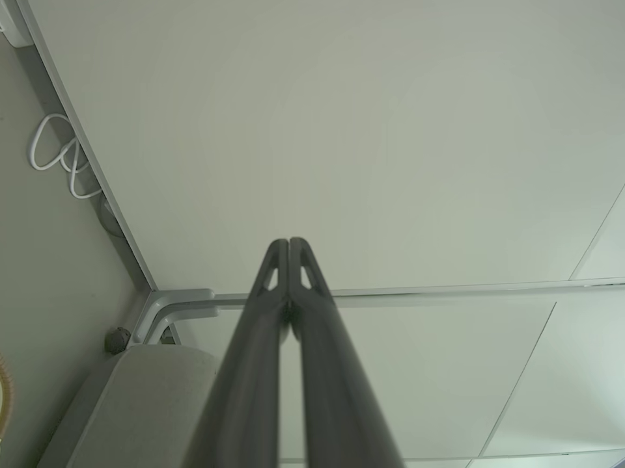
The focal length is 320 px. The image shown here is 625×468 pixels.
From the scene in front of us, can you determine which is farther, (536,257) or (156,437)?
(536,257)

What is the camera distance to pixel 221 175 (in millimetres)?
689

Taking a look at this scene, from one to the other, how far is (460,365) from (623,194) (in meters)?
0.681

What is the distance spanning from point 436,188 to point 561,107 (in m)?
0.275

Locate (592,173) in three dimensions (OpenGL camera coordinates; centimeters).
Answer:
(61.5, 13.4, -69.8)

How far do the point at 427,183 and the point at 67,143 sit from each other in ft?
2.650

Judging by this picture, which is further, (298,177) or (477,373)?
(477,373)

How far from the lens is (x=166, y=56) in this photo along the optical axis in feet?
1.792

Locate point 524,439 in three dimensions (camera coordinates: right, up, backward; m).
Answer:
(0.932, -0.907, -1.418)

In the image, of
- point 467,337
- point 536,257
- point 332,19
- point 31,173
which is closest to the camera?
point 332,19

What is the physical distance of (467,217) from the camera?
30.25 inches

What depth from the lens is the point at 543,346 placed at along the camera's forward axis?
1.024 m

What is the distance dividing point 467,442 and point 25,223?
1783mm

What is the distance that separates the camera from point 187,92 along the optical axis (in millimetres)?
584

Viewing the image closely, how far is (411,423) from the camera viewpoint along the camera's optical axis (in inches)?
52.26

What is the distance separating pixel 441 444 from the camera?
4.775 ft

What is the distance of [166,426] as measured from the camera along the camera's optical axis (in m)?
0.564

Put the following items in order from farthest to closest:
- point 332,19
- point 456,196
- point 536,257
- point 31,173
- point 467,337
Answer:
1. point 467,337
2. point 536,257
3. point 456,196
4. point 31,173
5. point 332,19

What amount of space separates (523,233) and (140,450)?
3.057 ft

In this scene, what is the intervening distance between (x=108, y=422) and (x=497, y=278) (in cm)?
96.2

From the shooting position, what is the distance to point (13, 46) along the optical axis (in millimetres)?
531

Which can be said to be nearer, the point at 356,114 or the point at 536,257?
the point at 356,114

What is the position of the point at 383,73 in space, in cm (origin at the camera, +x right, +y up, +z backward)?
(13.1, 29.4, -57.7)
